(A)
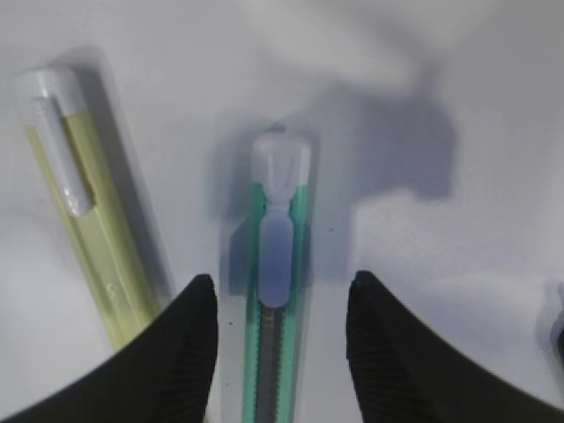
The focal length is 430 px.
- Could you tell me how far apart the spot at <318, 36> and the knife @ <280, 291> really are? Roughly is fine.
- 7 cm
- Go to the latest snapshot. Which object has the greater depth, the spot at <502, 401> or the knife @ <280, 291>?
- the knife @ <280, 291>
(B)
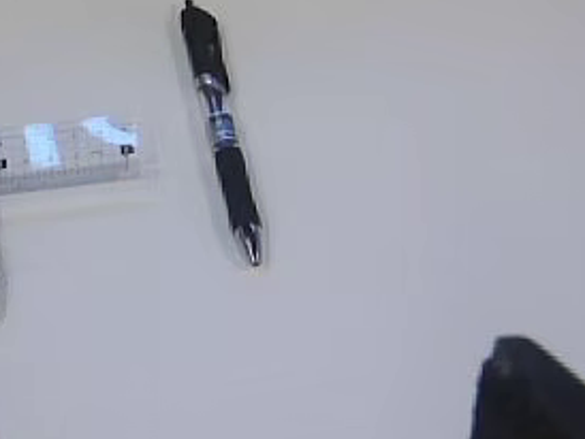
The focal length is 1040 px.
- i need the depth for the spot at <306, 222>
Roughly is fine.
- 41 cm
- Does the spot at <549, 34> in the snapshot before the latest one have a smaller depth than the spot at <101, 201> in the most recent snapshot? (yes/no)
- yes
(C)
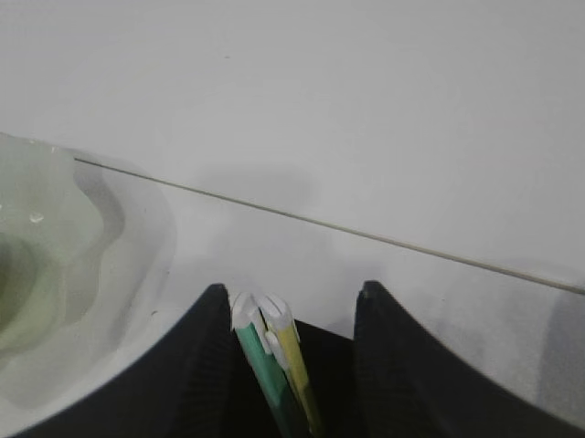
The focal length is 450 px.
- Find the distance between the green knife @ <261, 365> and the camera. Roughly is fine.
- 21 cm
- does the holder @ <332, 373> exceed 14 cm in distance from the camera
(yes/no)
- yes
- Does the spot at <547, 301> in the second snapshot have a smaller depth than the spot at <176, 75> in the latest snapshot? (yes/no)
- yes
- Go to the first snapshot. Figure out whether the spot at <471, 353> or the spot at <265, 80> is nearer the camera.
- the spot at <265, 80>
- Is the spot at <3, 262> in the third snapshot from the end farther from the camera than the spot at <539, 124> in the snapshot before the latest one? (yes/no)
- no
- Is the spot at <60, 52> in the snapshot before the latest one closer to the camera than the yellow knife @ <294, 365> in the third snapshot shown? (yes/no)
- no
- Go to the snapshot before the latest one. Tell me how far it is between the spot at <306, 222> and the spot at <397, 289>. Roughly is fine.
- 4 cm
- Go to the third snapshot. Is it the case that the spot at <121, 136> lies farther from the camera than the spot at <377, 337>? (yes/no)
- yes
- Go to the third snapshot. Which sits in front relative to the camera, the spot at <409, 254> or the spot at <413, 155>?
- the spot at <409, 254>
